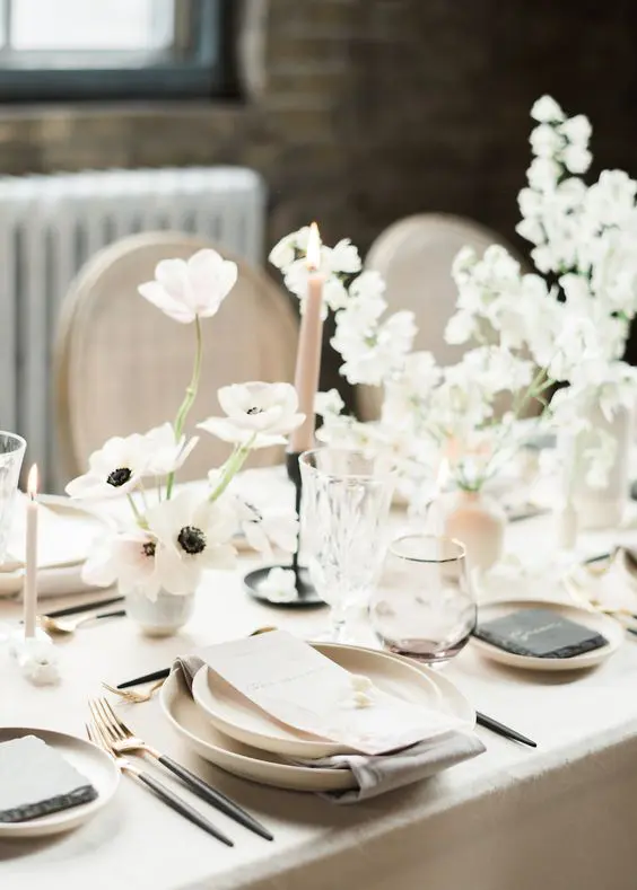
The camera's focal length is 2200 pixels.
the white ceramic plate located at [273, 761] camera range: 183.6 cm
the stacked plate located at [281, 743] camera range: 180.8 cm
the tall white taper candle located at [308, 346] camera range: 224.1 cm
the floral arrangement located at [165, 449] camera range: 206.0 cm
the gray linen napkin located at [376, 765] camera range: 178.5 cm
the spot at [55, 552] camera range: 232.1 cm
